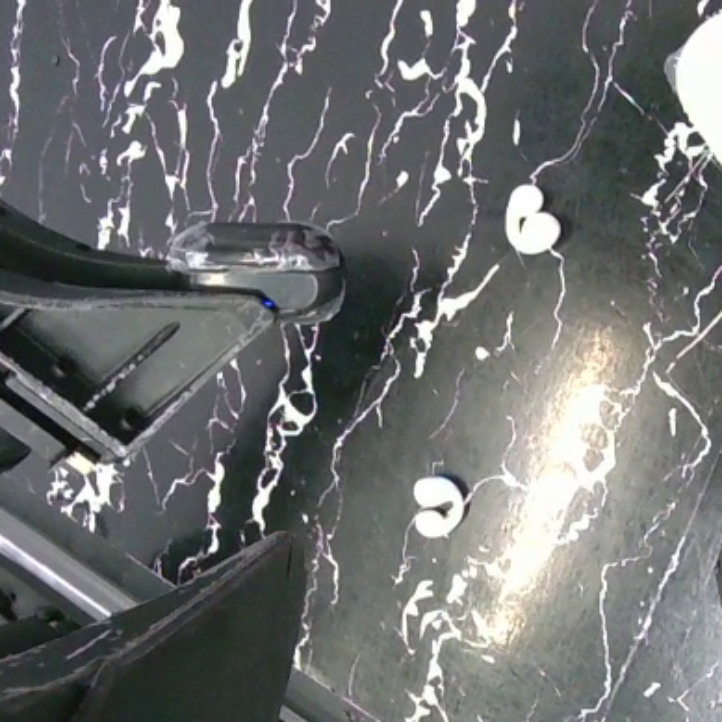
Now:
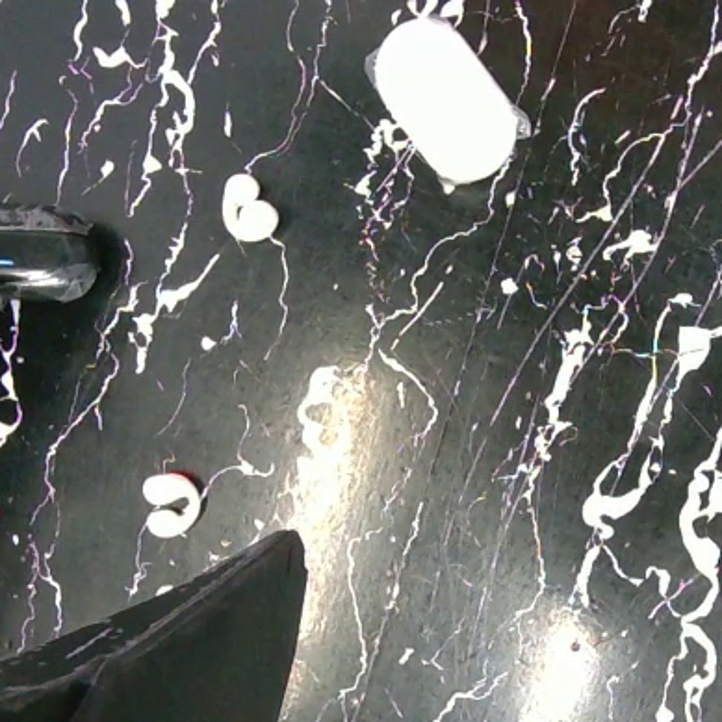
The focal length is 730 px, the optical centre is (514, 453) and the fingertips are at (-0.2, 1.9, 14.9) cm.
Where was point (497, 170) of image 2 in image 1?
out of view
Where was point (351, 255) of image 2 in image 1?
[632, 269]
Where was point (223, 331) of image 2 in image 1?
[497, 342]
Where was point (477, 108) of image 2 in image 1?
out of view
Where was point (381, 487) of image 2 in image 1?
[642, 515]
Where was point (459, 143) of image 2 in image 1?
out of view
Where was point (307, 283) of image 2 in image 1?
[583, 297]
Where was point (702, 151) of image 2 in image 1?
out of view
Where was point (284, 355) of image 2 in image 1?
[555, 370]
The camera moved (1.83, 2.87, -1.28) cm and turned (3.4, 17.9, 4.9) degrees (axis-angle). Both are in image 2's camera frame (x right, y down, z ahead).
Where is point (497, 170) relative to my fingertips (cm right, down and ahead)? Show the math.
Match in image 1: out of view, so can't triangulate
Estimated depth ≈ 30.3 cm
Right of the camera = (x − centre x) × depth ÷ focal length = (497 − 514) × 30.3 ÷ 730 = -0.7 cm
Down from the camera = (y − centre y) × depth ÷ focal length = (170 − 453) × 30.3 ÷ 730 = -11.7 cm
From the fingertips = (right, down, depth) − fingertips = (-0.7, -11.7, 30.3) − (-0.2, 1.9, 14.9) = (-0.5, -13.6, 15.4) cm
Would the fingertips close on that exact spot? no
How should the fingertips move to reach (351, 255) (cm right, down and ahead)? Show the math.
Match in image 1: (632, 269)
Lens distortion: small
With the camera's turn undone = (632, 269) rotated by (-3.4, -17.9, -4.9) degrees = (388, 315)
Parallax in y = 315 − 255 = 60 px
Pixels from centre = 315 − 453 = -138 px
Depth = (focal length × move down − pixels from centre × move ahead) ÷ parallax = (730 × 2.87 − (-138) × (-1.28)) ÷ 60 = (2095.1 − 176.64) ÷ 60 = 1918.46 ÷ 60 = 32.0 cm
Right of the camera = (x − centre x) × depth ÷ focal length = (351 − 514) × 32.0 ÷ 730 = -7.1 cm
Down from the camera = (y − centre y) × depth ÷ focal length = (255 − 453) × 32.0 ÷ 730 = -8.7 cm
From the fingertips = (right, down, depth) − fingertips = (-7.1, -8.7, 32.0) − (-0.2, 1.9, 14.9) = (-6.9, -10.6, 17.1) cm
Would the fingertips close on that exact spot? no
